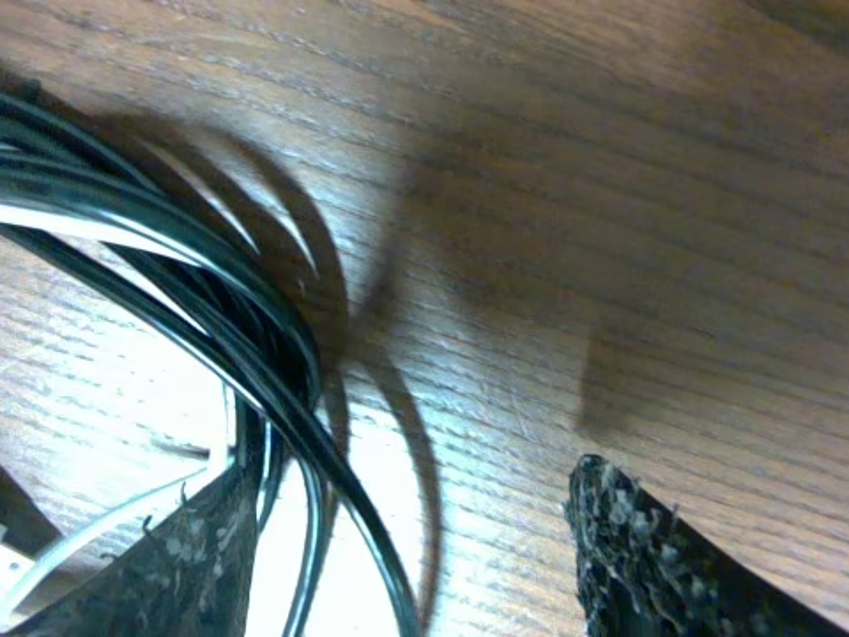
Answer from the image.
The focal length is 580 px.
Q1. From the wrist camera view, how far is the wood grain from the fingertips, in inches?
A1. 3 inches.

